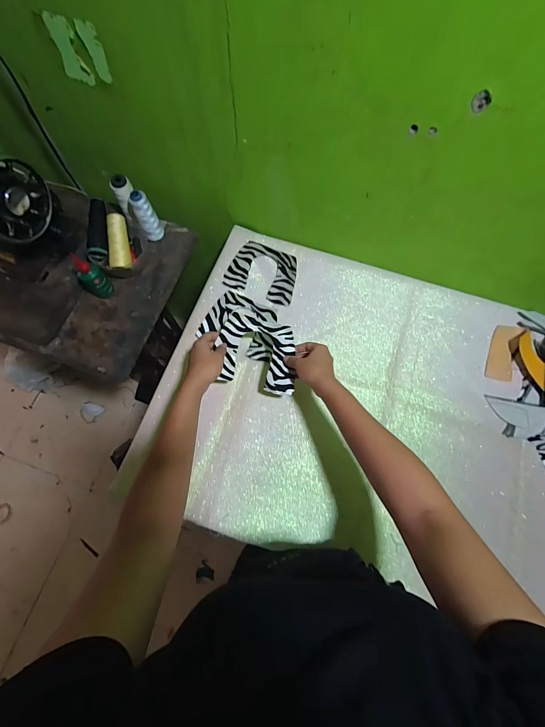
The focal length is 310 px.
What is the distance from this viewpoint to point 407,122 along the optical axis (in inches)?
16.69

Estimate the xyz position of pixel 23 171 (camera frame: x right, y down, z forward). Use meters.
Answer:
(-0.437, -0.337, 0.548)

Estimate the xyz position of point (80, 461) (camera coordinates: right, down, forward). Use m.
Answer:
(-0.795, 0.405, 1.291)

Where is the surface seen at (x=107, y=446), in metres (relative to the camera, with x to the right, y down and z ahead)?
(-0.694, 0.349, 1.311)

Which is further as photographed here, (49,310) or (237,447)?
(49,310)

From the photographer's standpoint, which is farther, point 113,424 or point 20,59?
point 113,424

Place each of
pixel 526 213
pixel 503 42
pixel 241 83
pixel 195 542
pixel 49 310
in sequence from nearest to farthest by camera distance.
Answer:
pixel 503 42 < pixel 241 83 < pixel 526 213 < pixel 49 310 < pixel 195 542

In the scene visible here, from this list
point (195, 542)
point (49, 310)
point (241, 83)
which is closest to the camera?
point (241, 83)

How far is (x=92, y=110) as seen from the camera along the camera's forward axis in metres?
0.594

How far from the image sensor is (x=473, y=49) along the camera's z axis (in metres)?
0.341

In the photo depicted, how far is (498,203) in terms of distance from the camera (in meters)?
0.493

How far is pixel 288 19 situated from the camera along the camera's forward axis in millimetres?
370

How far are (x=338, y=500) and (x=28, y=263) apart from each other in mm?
798

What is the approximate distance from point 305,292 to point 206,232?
320mm

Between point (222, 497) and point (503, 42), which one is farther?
point (222, 497)

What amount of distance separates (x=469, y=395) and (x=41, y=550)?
1.582 m

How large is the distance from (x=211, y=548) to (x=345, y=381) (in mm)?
978

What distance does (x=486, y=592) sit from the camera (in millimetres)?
246

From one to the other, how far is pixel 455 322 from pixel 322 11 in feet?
1.789

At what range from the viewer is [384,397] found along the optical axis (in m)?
0.610

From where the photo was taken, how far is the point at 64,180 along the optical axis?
2.705 ft

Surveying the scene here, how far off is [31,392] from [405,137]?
63.76 inches

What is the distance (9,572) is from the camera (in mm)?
1188
